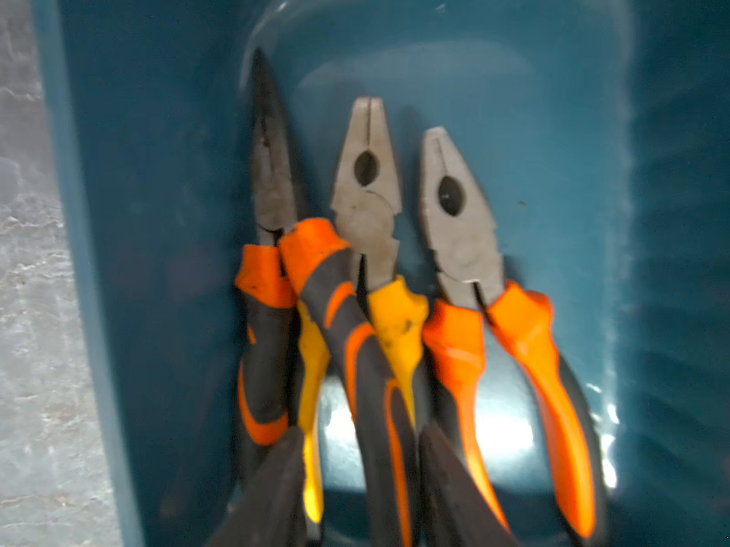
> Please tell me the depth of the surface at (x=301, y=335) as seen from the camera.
Looks like 4.3 in.
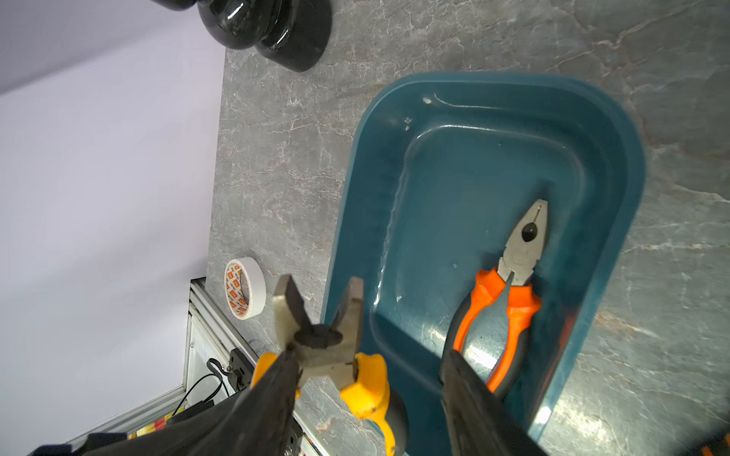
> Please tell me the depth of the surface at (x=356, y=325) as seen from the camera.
Looks like 3.6 in.
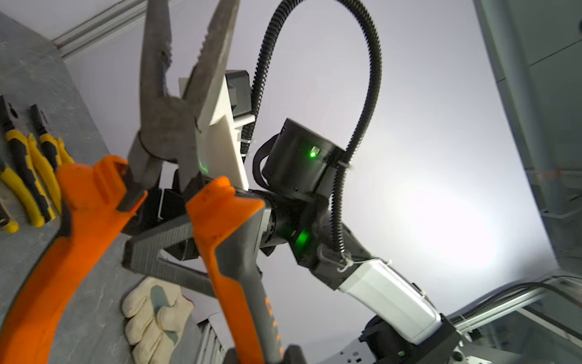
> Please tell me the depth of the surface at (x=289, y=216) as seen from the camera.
Looks like 10.4 in.
